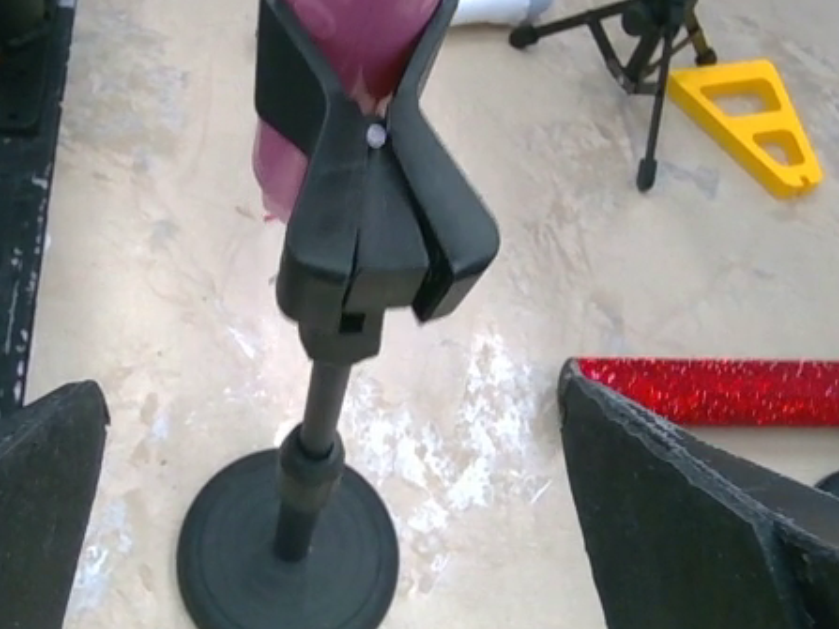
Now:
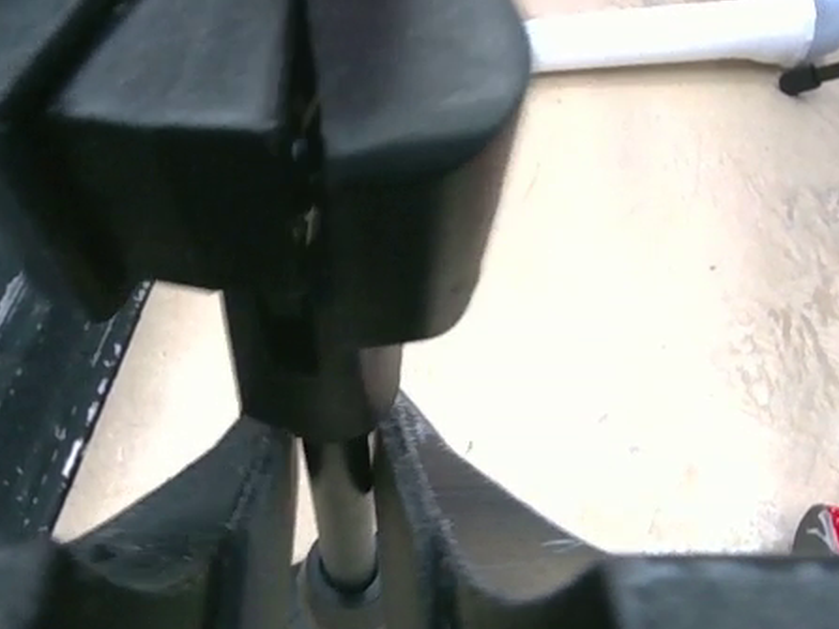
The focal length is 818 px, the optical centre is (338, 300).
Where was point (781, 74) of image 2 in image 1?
[510, 32]
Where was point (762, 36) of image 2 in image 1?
[494, 3]
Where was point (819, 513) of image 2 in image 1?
[570, 363]
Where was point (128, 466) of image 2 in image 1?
hidden
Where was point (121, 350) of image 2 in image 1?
[27, 335]
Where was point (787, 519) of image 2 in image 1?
[551, 371]
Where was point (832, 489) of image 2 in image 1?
[577, 346]
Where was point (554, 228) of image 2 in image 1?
hidden
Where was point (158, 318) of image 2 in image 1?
[52, 303]
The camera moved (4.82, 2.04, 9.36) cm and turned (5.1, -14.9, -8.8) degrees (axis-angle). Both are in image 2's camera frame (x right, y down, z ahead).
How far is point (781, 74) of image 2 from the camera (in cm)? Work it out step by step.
Same point in image 1: (510, 32)
Lens distortion: small
Without the rotation = (510, 32) rotated by (-5.1, 14.9, 8.8) degrees = (781, 136)
Parallax in y = 136 − 74 = 62 px
Pixels from centre = 136 − 300 = -164 px
Depth = (focal length × move down − pixels from centre × move ahead) / parallax = (818 × 2.04 − (-164) × 9.36) / 62 = (1668.72 − (-1535.04)) / 62 = 3203.76 / 62 = 51.7 cm
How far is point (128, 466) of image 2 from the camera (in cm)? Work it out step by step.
Same point in image 1: hidden, so can't triangulate
Depth ≈ 35.6 cm
